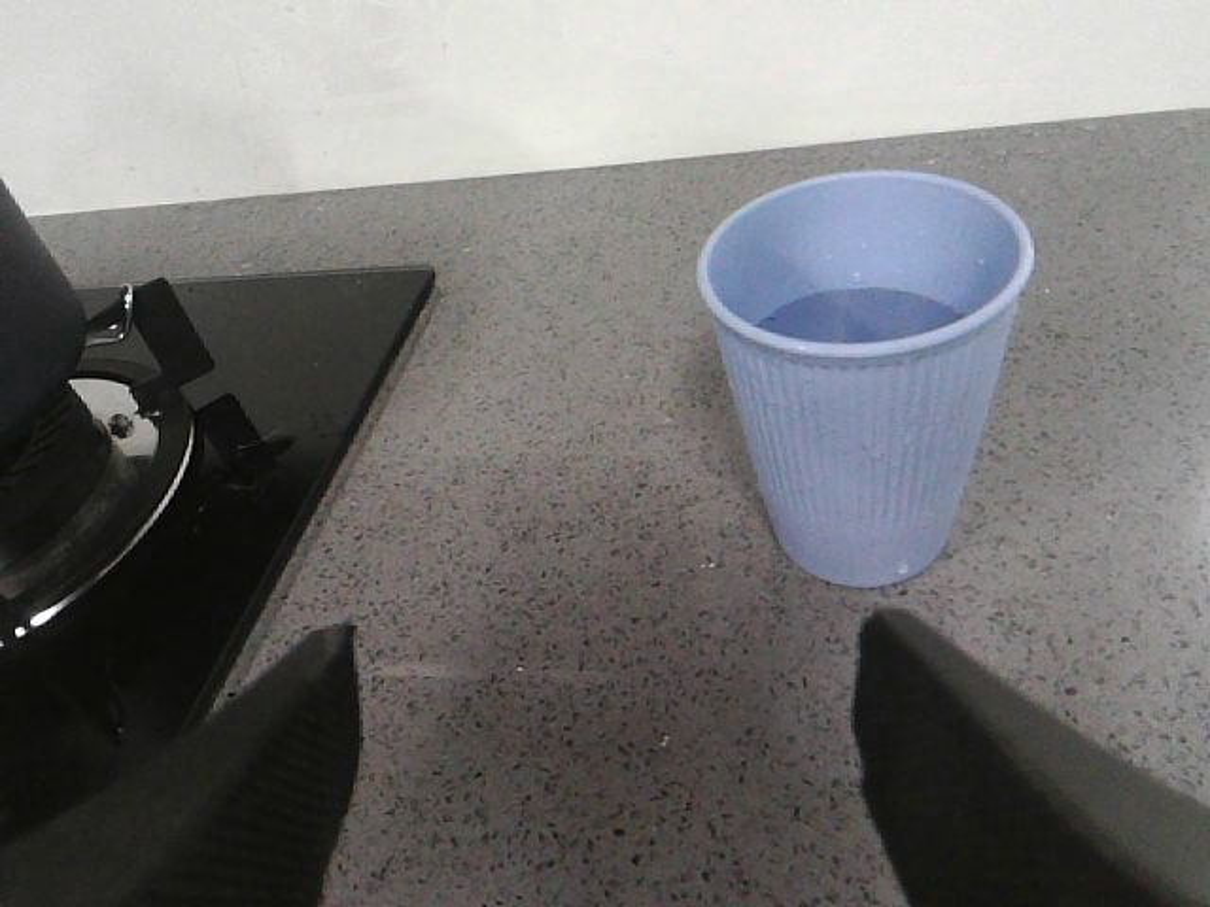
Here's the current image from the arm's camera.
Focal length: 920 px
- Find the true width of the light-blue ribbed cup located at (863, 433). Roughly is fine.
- 7 centimetres
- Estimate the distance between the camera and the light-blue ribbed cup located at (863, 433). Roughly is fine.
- 23 centimetres
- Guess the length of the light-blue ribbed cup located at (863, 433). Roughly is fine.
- 12 centimetres
